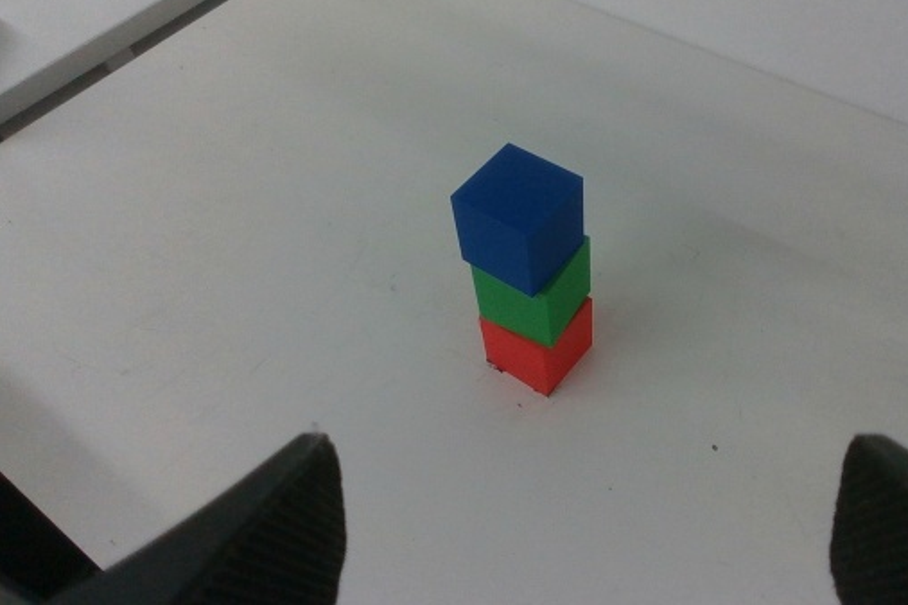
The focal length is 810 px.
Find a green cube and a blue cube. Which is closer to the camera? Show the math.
Green cube: pixel (537, 315), depth ≈ 45.9 cm
Blue cube: pixel (517, 203), depth ≈ 41.5 cm
Compare the depths: 41.5 < 45.9
Answer: blue cube
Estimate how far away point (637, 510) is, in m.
0.467
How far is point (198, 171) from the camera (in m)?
0.651
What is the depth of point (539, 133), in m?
0.656
